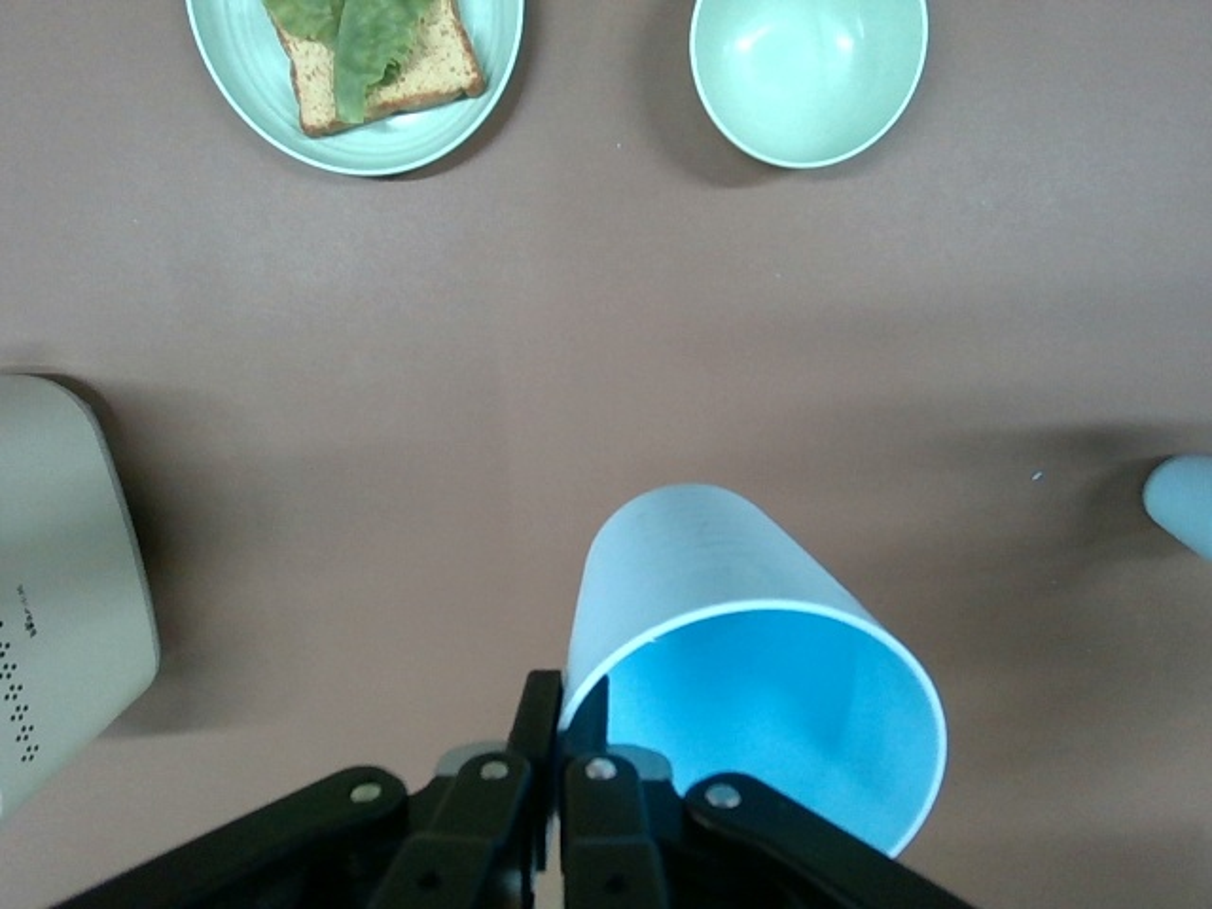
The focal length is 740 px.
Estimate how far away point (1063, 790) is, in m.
0.607
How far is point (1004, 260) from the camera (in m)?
0.496
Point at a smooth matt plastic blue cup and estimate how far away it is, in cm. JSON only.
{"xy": [1180, 483], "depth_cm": 50.5}
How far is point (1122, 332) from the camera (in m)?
0.509
